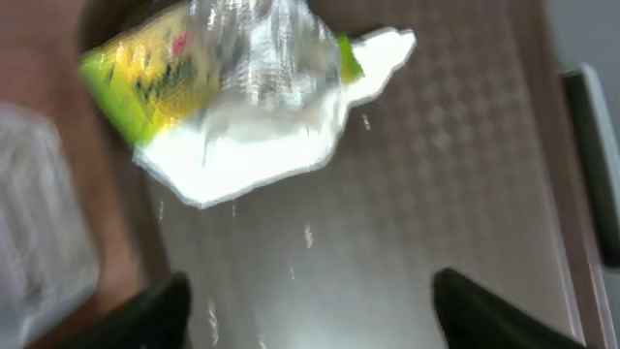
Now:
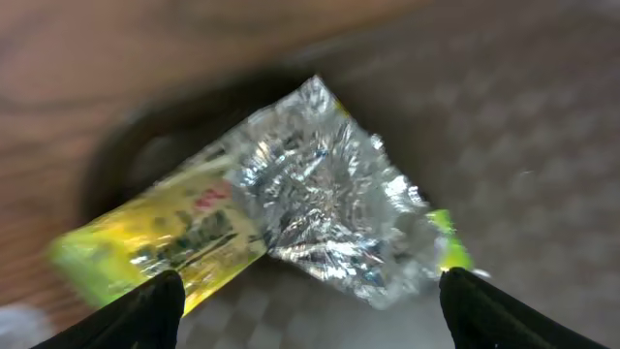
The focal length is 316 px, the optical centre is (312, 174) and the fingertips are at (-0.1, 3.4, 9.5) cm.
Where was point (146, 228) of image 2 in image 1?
[139, 59]
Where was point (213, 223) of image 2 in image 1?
[185, 62]
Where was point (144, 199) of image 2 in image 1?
[137, 36]
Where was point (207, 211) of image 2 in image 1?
[182, 51]
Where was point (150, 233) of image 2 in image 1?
[142, 63]
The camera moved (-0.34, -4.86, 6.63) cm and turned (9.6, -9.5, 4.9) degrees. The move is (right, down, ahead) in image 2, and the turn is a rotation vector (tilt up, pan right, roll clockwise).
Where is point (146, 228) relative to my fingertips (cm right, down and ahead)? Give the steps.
Same point in image 1: (139, 59)
Lens distortion: small
Corrected for the turn = (139, 59) rotated by (-9.6, 9.5, -4.9) degrees = (201, 133)
Disparity in y = 133 − 228 = -95 px
Pixels from centre = 133 − 174 = -41 px
Depth = (focal length × move down − pixels from centre × move ahead) / disparity = (316 × (-4.86) − (-41) × 6.63) / (-95) = (-1535.76 − (-271.83)) / (-95) = -1263.93 / (-95) = 13.3 cm
Right of the camera = (x − centre x) × depth / focal length = (146 − 312) × 13.3 / 316 = -7.0 cm
Down from the camera = (y − centre y) × depth / focal length = (228 − 174) × 13.3 / 316 = 2.3 cm
From the fingertips = (right, down, depth) − fingertips = (-7.0, 2.3, 13.3) − (-0.1, 3.4, 9.5) = (-6.9, -1.1, 3.8) cm
Between the fingers? no
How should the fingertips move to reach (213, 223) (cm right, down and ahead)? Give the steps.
Same point in image 1: (185, 62)
Lens distortion: small
Corrected for the turn = (185, 62) rotated by (-9.6, 9.5, -4.9) degrees = (240, 131)
Disparity in y = 131 − 223 = -92 px
Pixels from centre = 131 − 174 = -43 px
Depth = (focal length × move down − pixels from centre × move ahead) / disparity = (316 × (-4.86) − (-43) × 6.63) / (-92) = (-1535.76 − (-285.09)) / (-92) = -1250.67 / (-92) = 13.6 cm
Right of the camera = (x − centre x) × depth / focal length = (213 − 312) × 13.6 / 316 = -4.3 cm
Down from the camera = (y − centre y) × depth / focal length = (223 − 174) × 13.6 / 316 = 2.1 cm
From the fingertips = (right, down, depth) − fingertips = (-4.3, 2.1, 13.6) − (-0.1, 3.4, 9.5) = (-4.2, -1.3, 4.1) cm
Between the fingers? no
